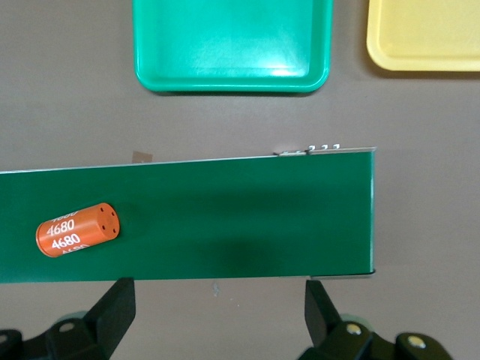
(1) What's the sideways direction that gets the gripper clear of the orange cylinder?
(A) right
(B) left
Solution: (A) right
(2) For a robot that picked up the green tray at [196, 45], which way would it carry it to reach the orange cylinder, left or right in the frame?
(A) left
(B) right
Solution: (A) left
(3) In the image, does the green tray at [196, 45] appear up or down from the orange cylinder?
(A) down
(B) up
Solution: (B) up
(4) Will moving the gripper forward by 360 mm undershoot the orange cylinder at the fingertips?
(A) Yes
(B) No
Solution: (B) No
